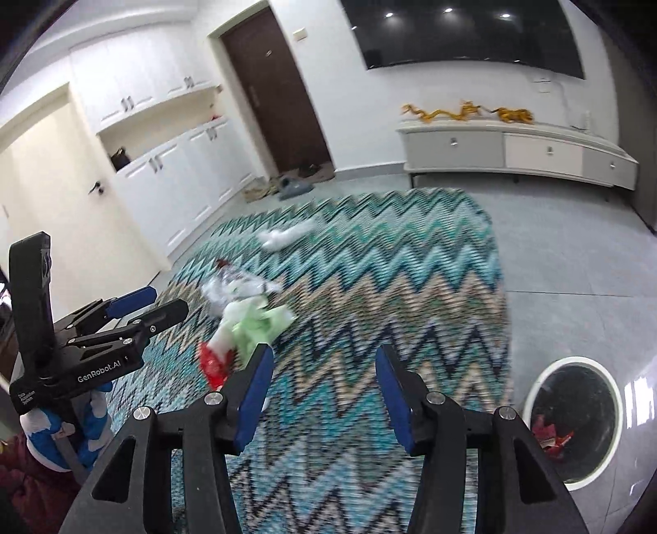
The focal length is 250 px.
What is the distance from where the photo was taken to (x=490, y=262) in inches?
9.78

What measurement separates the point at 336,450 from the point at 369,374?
7.3cm

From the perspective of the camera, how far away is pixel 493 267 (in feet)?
0.799

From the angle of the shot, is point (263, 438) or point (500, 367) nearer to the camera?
point (500, 367)

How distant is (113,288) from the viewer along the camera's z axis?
145.6 cm

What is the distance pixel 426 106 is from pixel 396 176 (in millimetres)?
578

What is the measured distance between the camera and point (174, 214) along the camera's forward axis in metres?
1.786

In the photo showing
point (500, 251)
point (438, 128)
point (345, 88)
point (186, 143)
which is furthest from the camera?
point (186, 143)

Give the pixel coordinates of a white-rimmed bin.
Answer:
(575, 419)

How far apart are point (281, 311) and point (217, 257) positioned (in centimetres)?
28.5

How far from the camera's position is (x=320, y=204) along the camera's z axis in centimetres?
48.9

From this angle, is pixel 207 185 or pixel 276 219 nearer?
pixel 276 219

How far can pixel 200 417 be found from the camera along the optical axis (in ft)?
0.208

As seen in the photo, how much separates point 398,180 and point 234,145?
1.783 meters

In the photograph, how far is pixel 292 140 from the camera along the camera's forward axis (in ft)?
7.791

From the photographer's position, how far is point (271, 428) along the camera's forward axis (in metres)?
0.196

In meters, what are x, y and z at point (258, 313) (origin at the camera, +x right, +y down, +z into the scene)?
(-0.070, 0.028, 0.259)

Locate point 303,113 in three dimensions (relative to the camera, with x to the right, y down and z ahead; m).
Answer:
(-0.215, -1.737, 2.097)
